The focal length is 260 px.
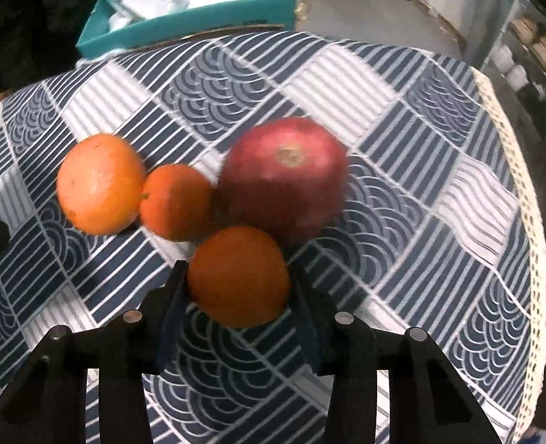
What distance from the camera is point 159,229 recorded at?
0.131 meters

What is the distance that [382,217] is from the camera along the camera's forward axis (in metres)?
0.161

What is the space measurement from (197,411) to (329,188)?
144mm

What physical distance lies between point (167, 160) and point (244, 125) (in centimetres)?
6.2

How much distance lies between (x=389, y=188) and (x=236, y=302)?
131 mm

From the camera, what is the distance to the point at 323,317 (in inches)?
3.36

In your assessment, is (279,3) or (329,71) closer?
(329,71)

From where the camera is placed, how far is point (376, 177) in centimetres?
17.1

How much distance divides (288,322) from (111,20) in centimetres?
55.3

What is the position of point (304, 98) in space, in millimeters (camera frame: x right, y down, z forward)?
(26, -93, 182)

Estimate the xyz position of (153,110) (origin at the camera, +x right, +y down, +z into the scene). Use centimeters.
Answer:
(-9.5, -9.0, 17.8)

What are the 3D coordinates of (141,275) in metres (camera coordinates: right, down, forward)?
(-0.083, 0.036, 0.148)

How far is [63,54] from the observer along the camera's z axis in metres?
0.384

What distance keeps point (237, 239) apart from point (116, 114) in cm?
16.7

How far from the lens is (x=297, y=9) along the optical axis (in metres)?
0.288

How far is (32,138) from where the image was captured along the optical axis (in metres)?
0.164

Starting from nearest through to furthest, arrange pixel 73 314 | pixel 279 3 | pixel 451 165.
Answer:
pixel 73 314 < pixel 451 165 < pixel 279 3

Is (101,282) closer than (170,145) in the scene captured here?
Yes

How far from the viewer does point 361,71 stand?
18.3cm

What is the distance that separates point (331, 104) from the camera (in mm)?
182

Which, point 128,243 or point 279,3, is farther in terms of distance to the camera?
point 279,3

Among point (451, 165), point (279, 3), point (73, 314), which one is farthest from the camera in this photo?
point (279, 3)

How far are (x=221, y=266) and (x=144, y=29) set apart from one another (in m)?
0.362
